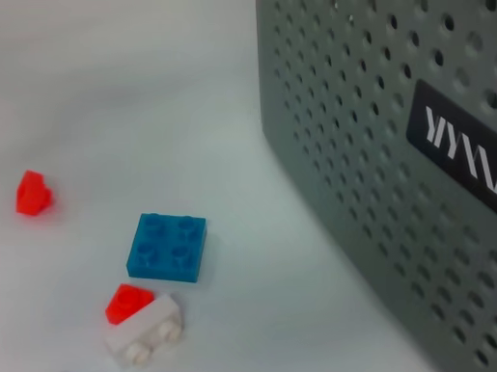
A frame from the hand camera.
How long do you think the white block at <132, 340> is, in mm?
31
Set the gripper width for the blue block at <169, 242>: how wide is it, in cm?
3.2
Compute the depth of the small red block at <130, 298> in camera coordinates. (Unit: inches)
9.6
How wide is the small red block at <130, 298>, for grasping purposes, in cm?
1.8
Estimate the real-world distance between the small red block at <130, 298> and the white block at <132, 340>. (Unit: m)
0.021
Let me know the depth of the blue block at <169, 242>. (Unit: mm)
263
